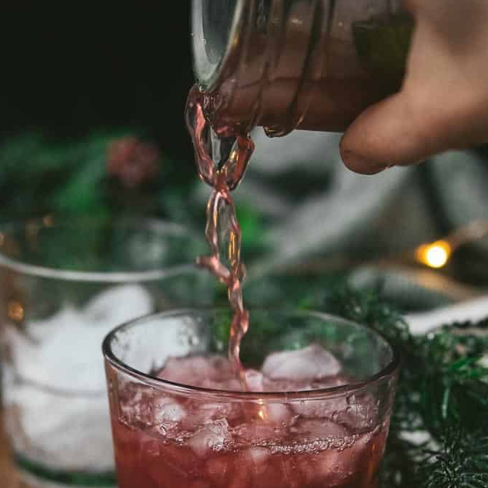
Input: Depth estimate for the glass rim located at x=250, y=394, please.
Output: 49.6cm
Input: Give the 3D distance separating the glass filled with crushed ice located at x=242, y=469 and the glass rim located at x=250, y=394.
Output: 2.3cm
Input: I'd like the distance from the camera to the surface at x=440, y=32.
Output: 44.8cm
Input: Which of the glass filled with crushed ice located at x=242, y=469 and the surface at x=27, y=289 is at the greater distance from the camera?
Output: The surface at x=27, y=289
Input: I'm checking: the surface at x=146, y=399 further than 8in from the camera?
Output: Yep
